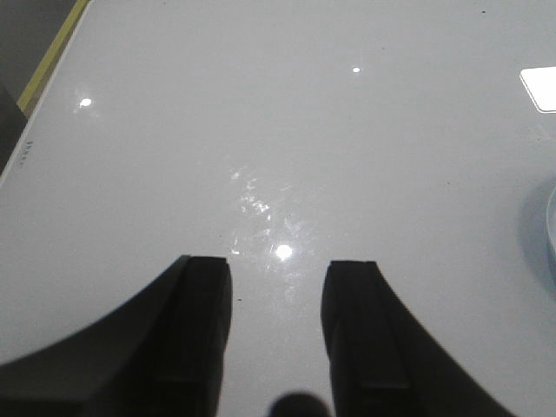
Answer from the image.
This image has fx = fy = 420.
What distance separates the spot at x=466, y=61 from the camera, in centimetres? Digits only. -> 54.5
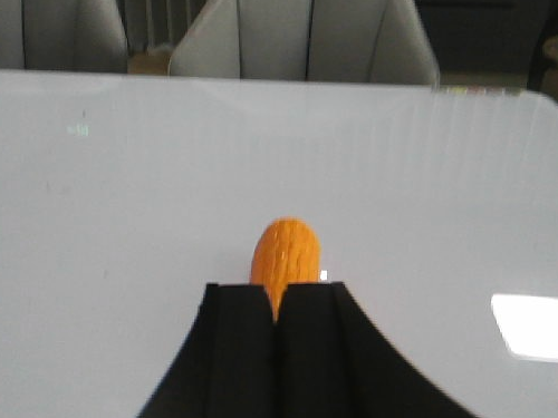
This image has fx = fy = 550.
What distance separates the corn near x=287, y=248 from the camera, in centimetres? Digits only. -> 39.1
